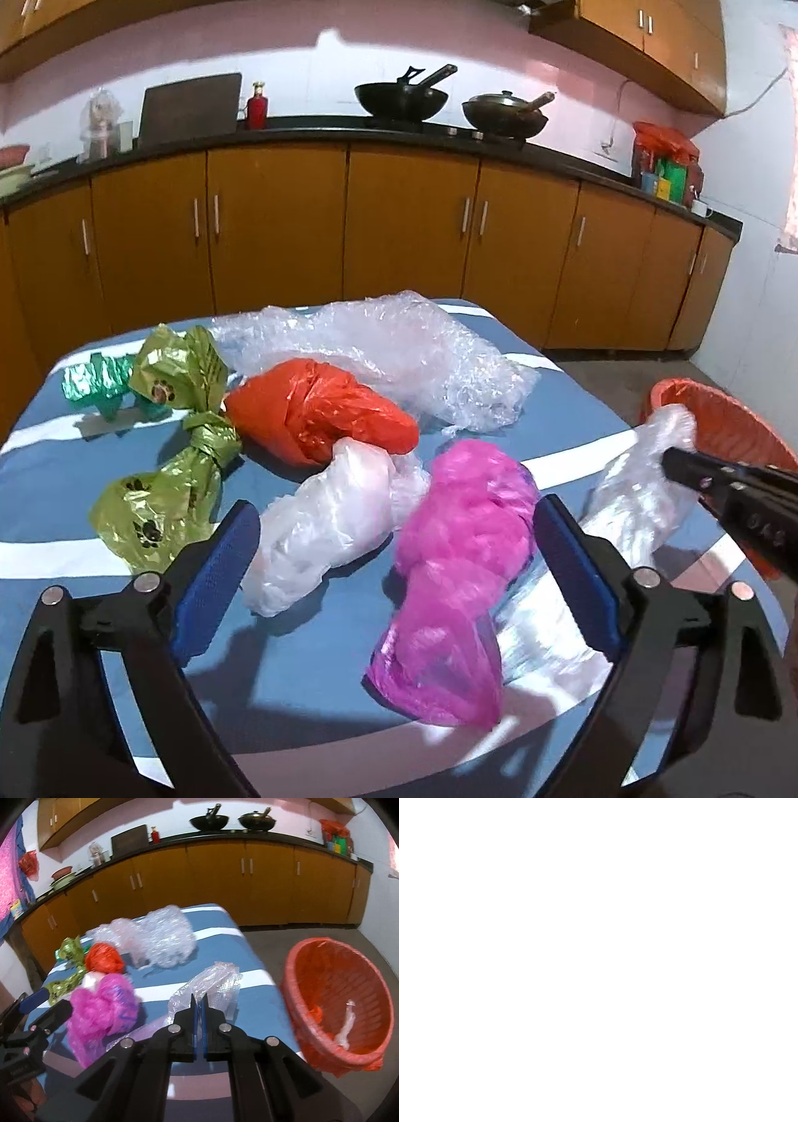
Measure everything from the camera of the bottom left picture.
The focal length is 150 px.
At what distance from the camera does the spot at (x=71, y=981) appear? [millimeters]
Its depth is about 224 millimeters.
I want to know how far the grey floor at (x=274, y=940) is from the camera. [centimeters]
It's roughly 106.6 centimeters from the lens.
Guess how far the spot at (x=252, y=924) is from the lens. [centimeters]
Maybe 114.6 centimeters.
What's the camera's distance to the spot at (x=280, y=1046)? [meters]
Close to 0.061 meters.
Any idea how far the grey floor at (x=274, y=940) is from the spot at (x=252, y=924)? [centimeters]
Around 21.3 centimeters, point to point.
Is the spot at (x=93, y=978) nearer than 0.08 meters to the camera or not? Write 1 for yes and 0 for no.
0
